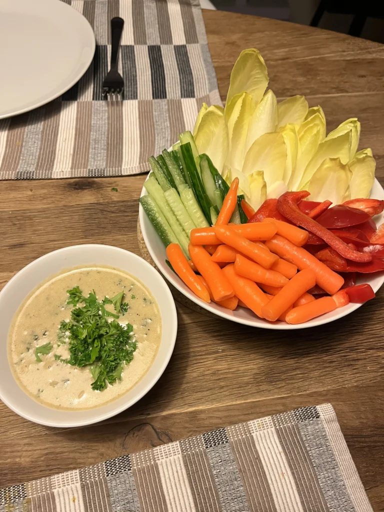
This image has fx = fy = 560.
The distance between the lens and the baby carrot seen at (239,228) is 49.3 centimetres.
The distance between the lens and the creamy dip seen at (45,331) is 47.9 centimetres.
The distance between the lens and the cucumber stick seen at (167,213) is 52.0 centimetres.
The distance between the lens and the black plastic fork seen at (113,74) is 69.6 centimetres.
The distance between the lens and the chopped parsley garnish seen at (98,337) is 46.8 centimetres.
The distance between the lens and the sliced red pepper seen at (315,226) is 49.5 centimetres.
